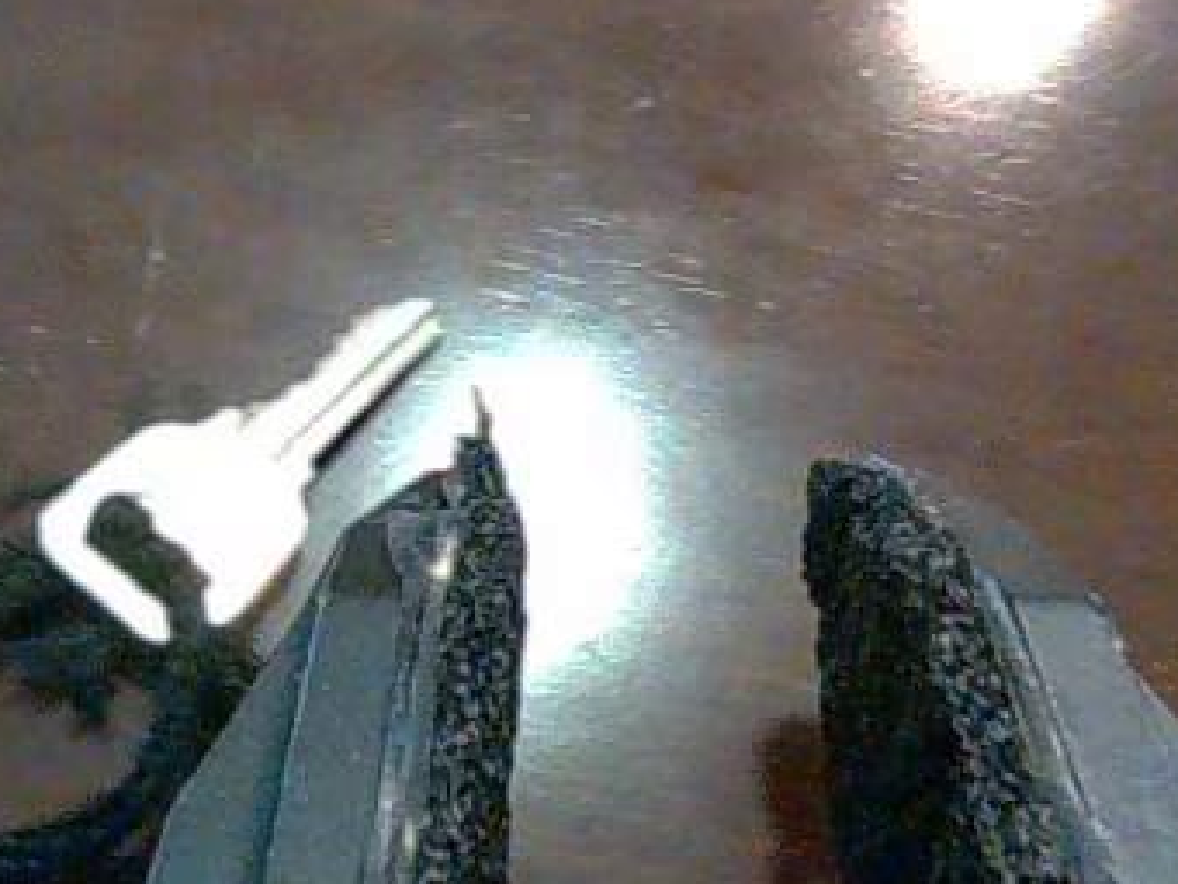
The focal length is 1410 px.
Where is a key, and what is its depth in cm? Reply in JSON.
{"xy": [220, 480], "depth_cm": 14.7}
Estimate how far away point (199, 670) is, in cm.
13.3
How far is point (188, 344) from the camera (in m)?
0.161
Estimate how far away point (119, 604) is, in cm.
13.7
